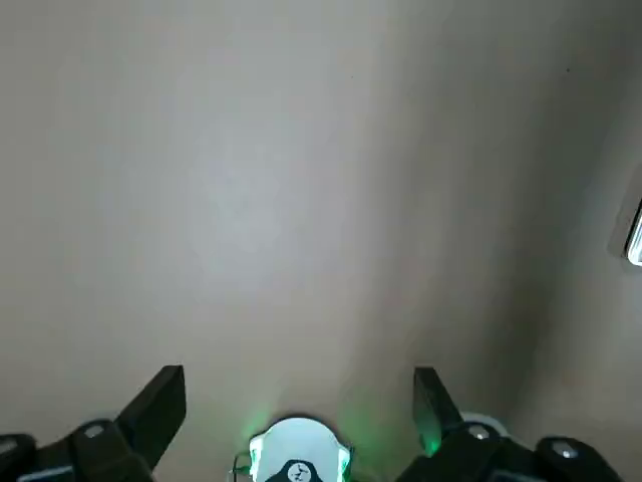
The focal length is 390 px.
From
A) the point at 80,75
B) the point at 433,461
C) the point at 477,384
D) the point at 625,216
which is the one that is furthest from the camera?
the point at 477,384

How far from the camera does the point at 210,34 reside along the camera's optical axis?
53.3 centimetres

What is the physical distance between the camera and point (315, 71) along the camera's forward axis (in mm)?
544

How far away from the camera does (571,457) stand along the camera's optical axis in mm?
86

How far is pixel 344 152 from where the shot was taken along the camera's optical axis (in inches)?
22.67

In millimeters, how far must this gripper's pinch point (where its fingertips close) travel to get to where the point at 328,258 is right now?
469

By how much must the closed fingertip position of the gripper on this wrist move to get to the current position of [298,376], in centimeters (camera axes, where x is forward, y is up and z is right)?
(53.2, -17.8, -3.5)

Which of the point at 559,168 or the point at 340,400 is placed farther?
the point at 340,400

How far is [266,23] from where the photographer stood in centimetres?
52.8

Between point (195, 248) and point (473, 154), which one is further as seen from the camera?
point (195, 248)

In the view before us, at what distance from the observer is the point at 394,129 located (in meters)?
0.565

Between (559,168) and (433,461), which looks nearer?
(433,461)

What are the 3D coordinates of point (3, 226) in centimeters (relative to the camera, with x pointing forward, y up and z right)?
(61.9, 3.2, -51.2)

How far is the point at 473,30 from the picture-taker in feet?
1.725

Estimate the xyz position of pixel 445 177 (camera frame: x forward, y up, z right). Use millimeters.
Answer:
(584, 104, 185)

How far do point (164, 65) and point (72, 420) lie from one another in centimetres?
65.6

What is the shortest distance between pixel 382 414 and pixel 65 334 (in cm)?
57.9

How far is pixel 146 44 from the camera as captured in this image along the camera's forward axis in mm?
538

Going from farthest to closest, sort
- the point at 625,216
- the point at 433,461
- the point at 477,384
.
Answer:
the point at 477,384
the point at 625,216
the point at 433,461

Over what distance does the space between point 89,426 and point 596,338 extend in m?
0.776

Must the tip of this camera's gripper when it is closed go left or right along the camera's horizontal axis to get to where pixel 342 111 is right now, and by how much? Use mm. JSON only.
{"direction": "right", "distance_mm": 37}

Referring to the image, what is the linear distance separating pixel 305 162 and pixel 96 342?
19.01 inches

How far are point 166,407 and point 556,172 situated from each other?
2.055 feet

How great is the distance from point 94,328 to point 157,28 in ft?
1.618

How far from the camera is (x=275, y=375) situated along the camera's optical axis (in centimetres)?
68.8

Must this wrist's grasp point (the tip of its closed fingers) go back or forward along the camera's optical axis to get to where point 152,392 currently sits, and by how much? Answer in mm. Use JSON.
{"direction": "back", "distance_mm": 38}

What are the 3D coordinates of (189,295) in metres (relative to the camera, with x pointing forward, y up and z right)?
(0.648, -0.082, -0.223)
